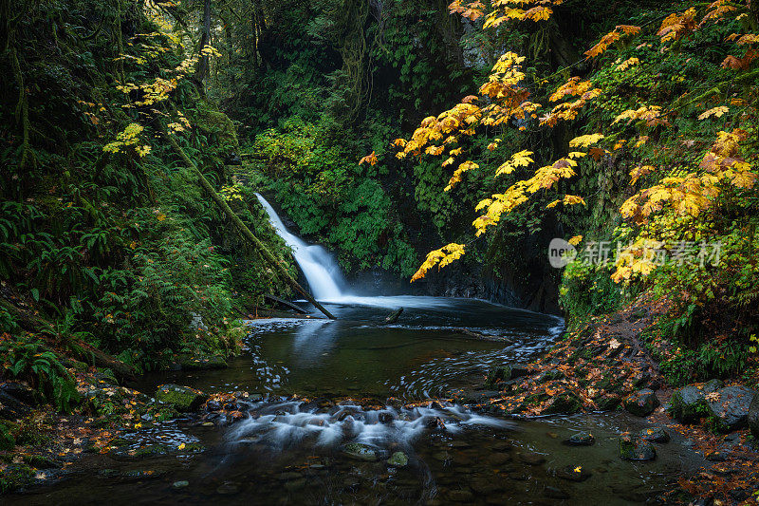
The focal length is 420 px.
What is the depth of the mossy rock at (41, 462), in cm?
326.8
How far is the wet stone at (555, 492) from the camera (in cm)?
312.7
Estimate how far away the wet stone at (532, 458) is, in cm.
364.8
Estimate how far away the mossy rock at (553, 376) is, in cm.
527.7
